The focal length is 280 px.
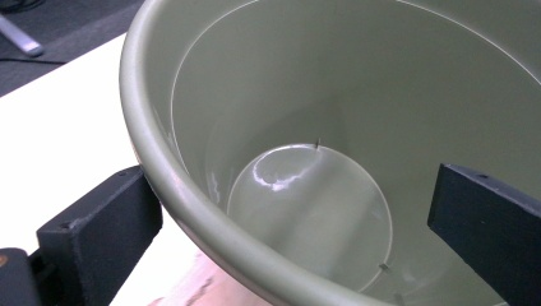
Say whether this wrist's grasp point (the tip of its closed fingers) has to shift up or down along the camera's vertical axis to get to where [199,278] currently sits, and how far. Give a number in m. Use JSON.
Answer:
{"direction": "down", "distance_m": 0.103}

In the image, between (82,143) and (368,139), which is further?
(82,143)

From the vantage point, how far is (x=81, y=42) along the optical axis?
1.391 meters

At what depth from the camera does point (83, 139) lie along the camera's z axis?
0.306 meters

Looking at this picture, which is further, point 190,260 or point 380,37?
point 190,260

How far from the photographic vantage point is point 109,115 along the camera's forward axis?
0.327 m

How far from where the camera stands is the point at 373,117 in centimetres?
19.4

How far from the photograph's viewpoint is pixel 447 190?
8.0 centimetres

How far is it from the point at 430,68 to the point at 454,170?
12.1 cm

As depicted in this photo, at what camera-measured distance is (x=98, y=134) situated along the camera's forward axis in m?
0.311

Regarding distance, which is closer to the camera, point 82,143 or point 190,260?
point 190,260

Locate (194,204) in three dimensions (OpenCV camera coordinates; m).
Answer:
(-0.018, 0.013, 0.066)

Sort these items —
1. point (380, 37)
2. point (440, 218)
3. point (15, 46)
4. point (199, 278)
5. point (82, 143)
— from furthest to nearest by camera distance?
point (15, 46) > point (82, 143) > point (199, 278) > point (380, 37) > point (440, 218)

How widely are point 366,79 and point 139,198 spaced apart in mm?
162

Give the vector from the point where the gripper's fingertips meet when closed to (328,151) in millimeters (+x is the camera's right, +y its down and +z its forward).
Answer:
(34, -8, 95)

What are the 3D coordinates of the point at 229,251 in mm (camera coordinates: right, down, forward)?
(-9, 22, 61)

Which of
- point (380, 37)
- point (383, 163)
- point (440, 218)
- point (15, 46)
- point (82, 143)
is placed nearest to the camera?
point (440, 218)

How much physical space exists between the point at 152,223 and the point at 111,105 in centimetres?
31.0

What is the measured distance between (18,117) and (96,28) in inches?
57.01

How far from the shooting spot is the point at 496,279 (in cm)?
6.8

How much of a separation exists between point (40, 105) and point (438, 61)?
411mm

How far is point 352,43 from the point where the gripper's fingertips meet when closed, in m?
0.109

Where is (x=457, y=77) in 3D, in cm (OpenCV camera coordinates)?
(11.4, -4.6, 16.6)

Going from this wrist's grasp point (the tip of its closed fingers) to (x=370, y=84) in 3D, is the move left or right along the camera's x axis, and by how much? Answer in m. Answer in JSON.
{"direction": "right", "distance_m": 0.058}

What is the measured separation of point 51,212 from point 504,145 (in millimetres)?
358

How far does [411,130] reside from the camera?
18.5cm

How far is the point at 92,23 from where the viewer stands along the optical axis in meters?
1.483
